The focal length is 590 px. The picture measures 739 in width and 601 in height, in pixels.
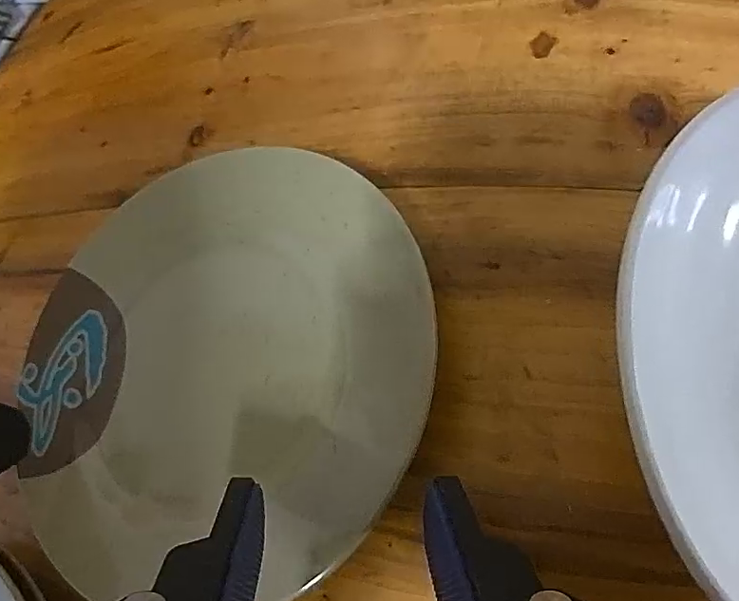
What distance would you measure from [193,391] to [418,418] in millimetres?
75

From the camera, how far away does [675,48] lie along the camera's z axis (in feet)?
0.561

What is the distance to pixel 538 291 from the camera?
154 mm

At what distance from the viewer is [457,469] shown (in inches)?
5.57

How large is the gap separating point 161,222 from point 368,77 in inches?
3.68

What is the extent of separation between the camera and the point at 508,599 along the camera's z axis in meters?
0.077

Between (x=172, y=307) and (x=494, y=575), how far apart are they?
0.138 metres

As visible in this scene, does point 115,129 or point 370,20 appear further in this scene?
point 115,129

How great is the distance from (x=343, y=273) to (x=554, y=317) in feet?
0.191

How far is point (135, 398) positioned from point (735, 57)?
0.770 feet

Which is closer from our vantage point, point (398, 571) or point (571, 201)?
point (398, 571)

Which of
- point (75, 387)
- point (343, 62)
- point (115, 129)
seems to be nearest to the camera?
point (75, 387)

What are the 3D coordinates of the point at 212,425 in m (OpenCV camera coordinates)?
(-0.046, 0.036, 0.162)

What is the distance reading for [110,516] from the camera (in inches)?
6.16

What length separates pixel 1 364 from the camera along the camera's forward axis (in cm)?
22.3

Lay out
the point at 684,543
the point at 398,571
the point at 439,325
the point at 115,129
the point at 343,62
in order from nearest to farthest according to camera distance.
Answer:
the point at 684,543 → the point at 398,571 → the point at 439,325 → the point at 343,62 → the point at 115,129

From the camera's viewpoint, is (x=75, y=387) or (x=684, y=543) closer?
(x=684, y=543)

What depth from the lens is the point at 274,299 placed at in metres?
0.170

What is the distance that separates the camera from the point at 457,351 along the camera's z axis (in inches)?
6.09

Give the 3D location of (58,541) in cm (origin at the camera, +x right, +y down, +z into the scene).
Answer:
(-9.6, 7.4, 15.1)

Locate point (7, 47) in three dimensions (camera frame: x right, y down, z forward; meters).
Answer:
(-0.345, -0.254, 0.450)

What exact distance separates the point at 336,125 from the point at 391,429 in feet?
0.390

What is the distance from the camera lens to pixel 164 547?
0.480 ft
